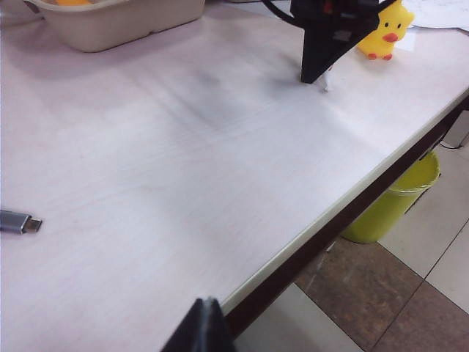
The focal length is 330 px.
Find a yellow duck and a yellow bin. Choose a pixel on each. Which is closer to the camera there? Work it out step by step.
Yellow duck: at (377, 45), depth ~ 32.7 cm
Yellow bin: at (377, 220), depth ~ 93.0 cm
Compare the depths: 32.7 < 93.0
Closer: yellow duck
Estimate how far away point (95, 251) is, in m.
0.19
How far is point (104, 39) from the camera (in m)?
0.31
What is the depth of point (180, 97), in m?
0.28
